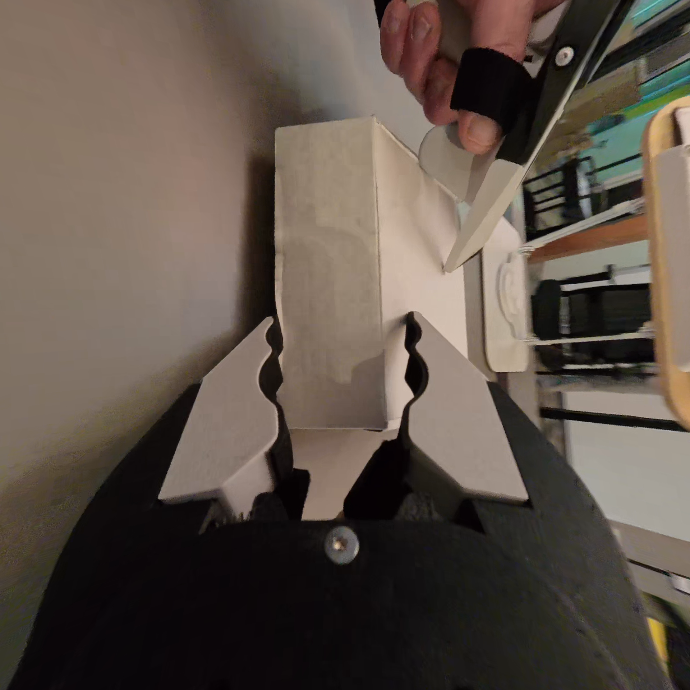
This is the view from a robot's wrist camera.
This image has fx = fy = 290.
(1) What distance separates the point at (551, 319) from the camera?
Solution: 1.637m
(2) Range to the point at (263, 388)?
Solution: 0.093m
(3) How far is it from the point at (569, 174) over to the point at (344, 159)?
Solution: 2.002m
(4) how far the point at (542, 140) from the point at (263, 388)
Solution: 0.169m
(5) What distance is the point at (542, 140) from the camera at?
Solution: 0.137m
